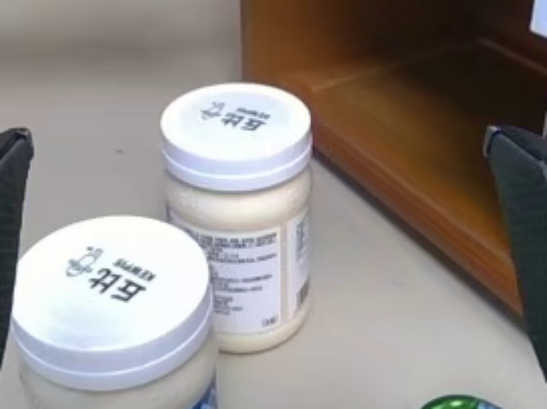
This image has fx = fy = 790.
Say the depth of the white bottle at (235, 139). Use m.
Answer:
0.265 metres
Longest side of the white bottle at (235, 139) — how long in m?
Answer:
0.097 metres
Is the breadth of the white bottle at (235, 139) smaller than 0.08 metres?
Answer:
yes
